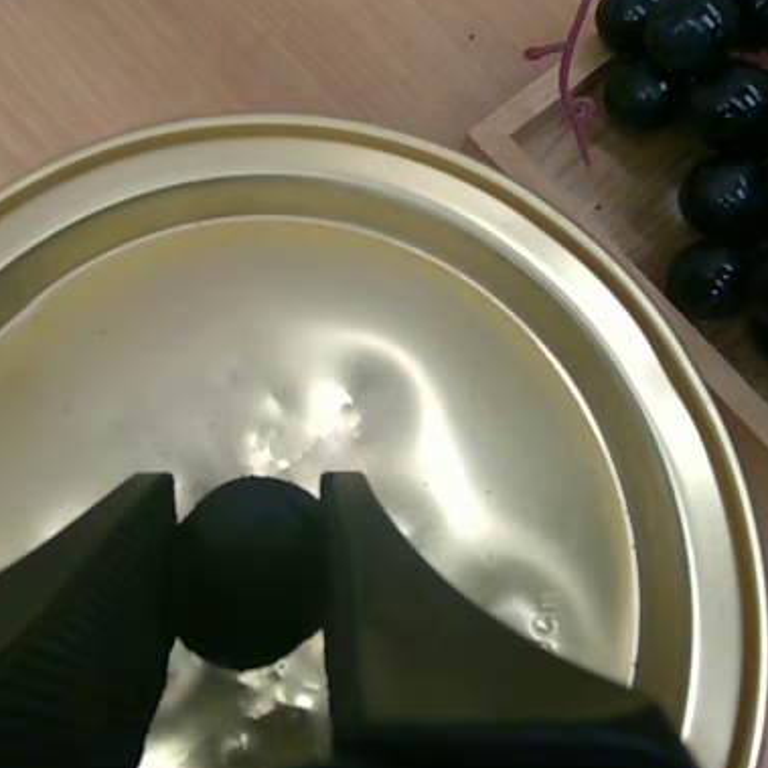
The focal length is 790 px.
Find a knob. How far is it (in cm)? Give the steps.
Location: (248, 566)
Edges: (248, 477), (248, 669)
Span in the image = 669 - 477 = 192 px
Real span: about 2.8 cm
Depth = focal length * real span / span in the image = 790 * 2.8 / 192 = 11.5 cm
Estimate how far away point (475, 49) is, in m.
0.244
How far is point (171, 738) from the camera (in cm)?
12.2
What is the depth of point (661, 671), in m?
0.131
